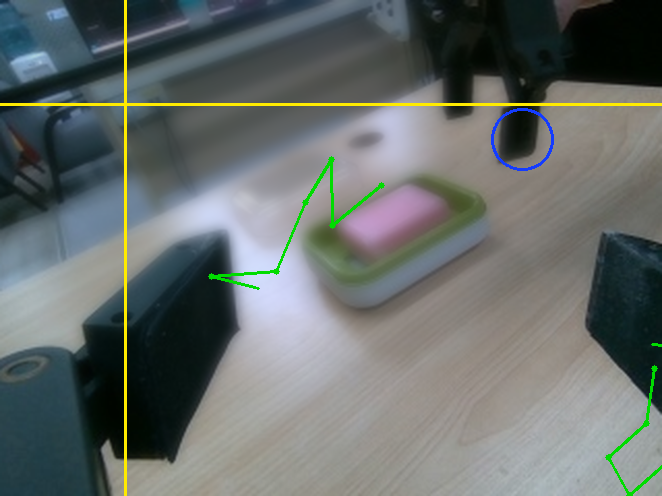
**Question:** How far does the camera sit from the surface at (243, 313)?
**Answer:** 359 mm

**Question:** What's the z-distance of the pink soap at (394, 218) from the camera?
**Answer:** 333 mm

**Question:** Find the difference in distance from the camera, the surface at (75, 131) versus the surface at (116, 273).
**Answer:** 2133 mm

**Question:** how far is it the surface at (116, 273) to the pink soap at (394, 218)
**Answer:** 306 mm

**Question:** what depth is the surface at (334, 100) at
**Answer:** 1641 mm

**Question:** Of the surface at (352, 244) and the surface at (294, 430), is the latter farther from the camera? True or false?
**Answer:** false

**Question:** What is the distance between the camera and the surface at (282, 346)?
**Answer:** 316 mm

